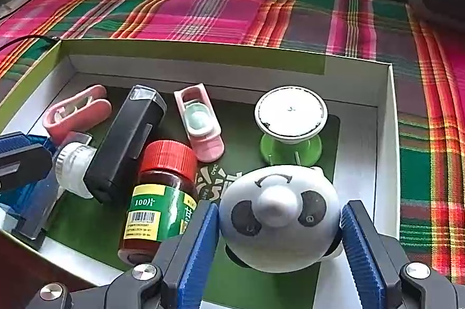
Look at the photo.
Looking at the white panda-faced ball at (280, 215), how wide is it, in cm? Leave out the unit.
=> 4.4
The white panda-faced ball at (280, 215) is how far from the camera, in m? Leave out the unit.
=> 0.109
